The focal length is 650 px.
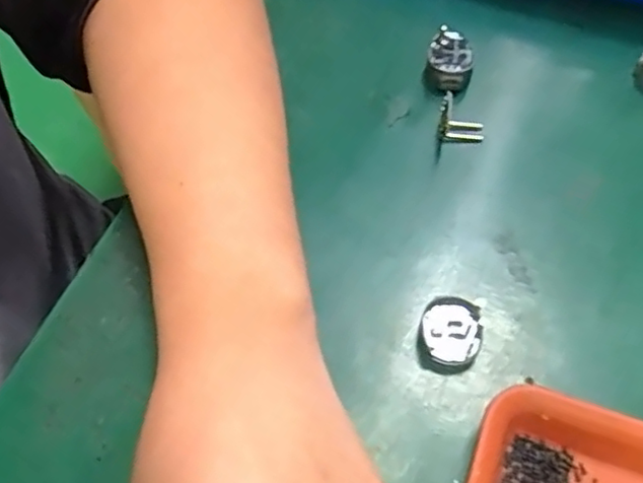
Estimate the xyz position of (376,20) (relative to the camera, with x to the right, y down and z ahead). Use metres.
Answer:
(0.035, -0.140, 0.409)

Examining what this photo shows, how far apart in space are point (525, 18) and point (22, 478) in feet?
1.125

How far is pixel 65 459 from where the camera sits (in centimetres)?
25.4

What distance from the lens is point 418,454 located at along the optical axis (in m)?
0.252

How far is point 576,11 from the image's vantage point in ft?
1.221

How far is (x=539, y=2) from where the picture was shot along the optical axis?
0.376 m

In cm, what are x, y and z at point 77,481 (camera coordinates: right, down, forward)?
(-9.3, 9.1, 25.0)

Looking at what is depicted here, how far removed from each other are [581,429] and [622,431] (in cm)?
1.4

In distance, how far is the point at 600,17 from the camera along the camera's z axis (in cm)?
36.7

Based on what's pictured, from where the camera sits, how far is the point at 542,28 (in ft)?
1.213

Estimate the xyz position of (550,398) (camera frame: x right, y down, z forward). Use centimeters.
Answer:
(8.4, 5.8, 24.0)

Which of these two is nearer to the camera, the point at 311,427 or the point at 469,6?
the point at 311,427

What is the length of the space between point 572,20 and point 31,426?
1.141ft

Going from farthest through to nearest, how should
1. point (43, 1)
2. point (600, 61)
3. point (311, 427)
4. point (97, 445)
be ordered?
point (600, 61) → point (43, 1) → point (97, 445) → point (311, 427)

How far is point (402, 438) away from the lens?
0.834 ft

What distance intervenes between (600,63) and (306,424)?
25.8 centimetres

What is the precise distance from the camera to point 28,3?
29.3cm

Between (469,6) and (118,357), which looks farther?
(469,6)

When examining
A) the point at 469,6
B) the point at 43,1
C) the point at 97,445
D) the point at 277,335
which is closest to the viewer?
the point at 277,335

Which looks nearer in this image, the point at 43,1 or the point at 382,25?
the point at 43,1

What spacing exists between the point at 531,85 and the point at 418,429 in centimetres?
20.9

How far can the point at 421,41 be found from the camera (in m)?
0.395

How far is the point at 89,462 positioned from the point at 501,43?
305mm
